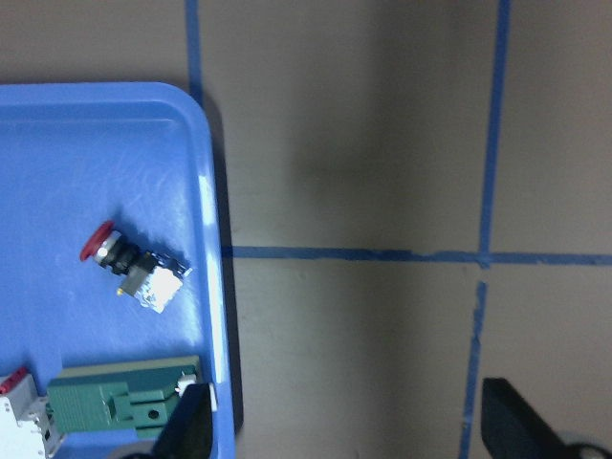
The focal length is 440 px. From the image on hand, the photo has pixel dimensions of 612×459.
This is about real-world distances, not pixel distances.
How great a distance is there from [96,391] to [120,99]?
227mm

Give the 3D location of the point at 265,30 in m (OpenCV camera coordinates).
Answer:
(-0.033, -0.152, 0.335)

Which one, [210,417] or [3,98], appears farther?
[3,98]

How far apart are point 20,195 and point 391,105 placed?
30.3 centimetres

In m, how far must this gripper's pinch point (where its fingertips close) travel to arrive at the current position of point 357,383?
0.263

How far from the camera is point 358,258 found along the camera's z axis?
38.0cm

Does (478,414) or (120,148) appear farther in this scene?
(478,414)

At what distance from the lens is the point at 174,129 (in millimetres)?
346

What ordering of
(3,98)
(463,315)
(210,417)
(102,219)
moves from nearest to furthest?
(210,417) → (3,98) → (102,219) → (463,315)

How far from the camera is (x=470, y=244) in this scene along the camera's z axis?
38.2 centimetres

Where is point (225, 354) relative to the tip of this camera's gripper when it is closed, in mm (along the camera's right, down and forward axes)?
(-80, 42, 199)

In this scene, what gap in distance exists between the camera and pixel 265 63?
34.0 cm

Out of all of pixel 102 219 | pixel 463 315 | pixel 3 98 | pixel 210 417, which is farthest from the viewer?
pixel 463 315

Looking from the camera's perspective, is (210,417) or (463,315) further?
(463,315)

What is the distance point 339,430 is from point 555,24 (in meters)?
0.393

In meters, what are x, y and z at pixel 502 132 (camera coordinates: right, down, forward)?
(0.158, -0.081, 0.362)

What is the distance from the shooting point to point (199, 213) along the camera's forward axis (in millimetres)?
336

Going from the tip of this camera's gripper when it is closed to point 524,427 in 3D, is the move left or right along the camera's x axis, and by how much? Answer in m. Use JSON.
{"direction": "right", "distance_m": 0.044}

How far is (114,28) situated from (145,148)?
9.0 centimetres

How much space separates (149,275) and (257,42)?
19.7 centimetres

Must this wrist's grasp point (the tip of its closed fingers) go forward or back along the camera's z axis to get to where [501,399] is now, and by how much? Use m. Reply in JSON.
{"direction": "back", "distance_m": 0.030}

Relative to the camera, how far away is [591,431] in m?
0.433

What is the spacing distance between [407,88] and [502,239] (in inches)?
6.02

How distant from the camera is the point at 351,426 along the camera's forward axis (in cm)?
41.7

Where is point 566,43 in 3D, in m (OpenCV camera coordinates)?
(0.204, -0.148, 0.349)

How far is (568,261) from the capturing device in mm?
391

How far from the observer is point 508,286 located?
393 mm
